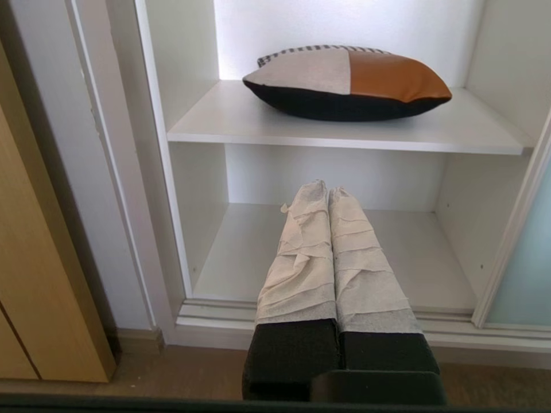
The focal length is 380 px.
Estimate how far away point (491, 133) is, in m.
0.736
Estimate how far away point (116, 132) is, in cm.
59.2
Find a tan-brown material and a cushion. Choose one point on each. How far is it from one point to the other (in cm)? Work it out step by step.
Tan-brown material: at (391, 76), depth ≈ 71.5 cm
Cushion: at (324, 82), depth ≈ 69.7 cm
Gap in the image plane ≈ 13.0 cm
Depth gap = 71.5 - 69.7 = 1.8 cm
Total distance = √(gap in the image plane² + depth gap²) = √(13.0² + 1.8²) = 13.1 cm
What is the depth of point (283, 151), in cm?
116.2
